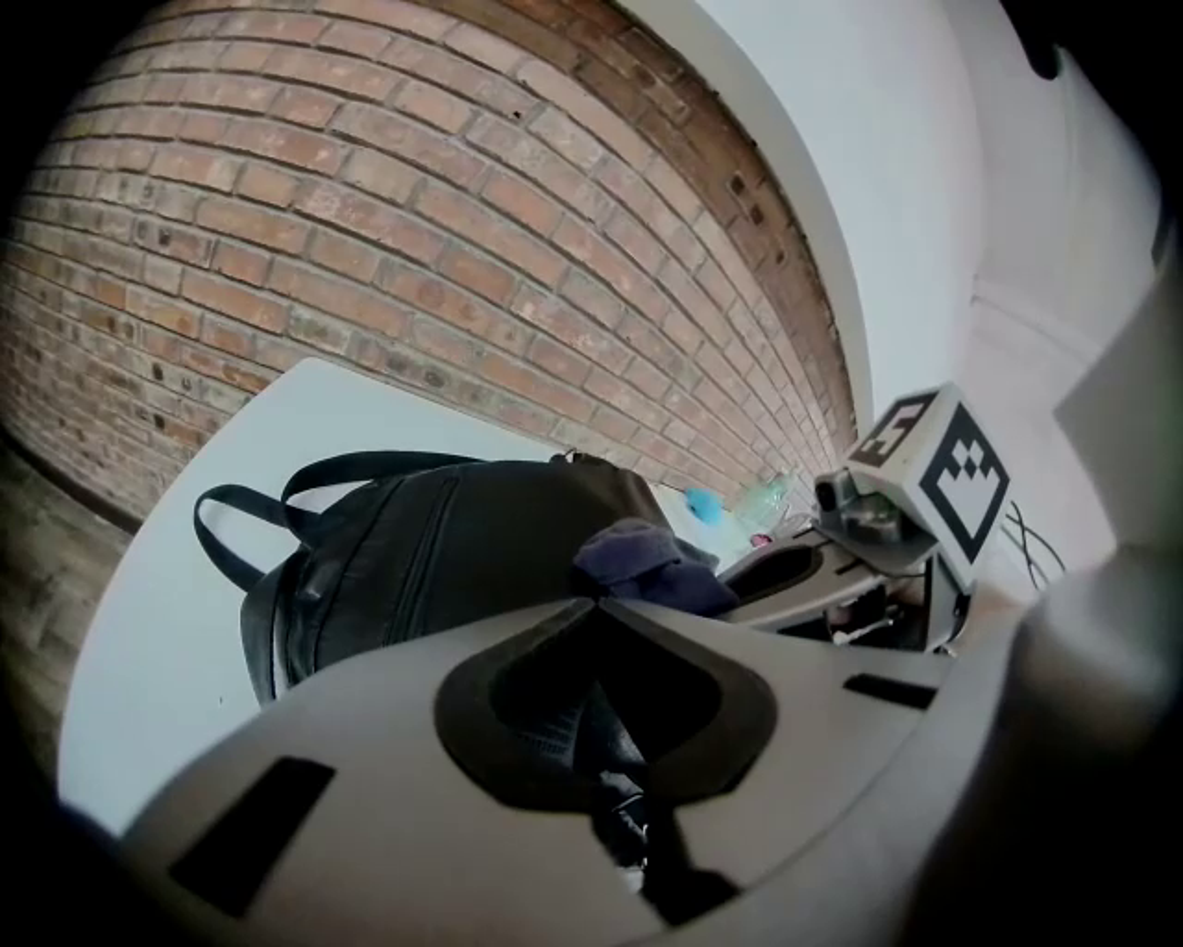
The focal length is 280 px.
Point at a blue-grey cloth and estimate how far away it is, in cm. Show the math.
Location: (634, 557)
Opposite edges: (581, 548), (717, 577)
Span in the image = sqrt((717 - 581)**2 + (577 - 548)**2) = 139 px
Actual span ~ 8.1 cm
Depth = focal length * actual span / span in the image = 280 * 8.1 / 139 = 16.3 cm
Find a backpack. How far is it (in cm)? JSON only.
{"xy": [446, 541], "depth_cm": 17.1}
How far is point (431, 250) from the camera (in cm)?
29.7
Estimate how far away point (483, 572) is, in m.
0.160
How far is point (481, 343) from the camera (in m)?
0.403
